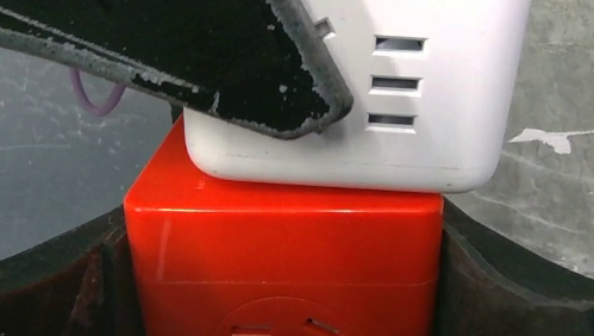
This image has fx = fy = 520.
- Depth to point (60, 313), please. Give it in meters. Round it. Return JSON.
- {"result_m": 0.07}
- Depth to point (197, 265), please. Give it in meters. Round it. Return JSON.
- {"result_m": 0.10}
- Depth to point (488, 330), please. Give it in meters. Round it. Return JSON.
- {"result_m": 0.07}
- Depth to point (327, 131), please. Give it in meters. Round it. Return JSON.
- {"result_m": 0.08}
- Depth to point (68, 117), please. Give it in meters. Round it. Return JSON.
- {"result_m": 0.43}
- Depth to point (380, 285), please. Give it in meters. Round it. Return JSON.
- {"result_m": 0.10}
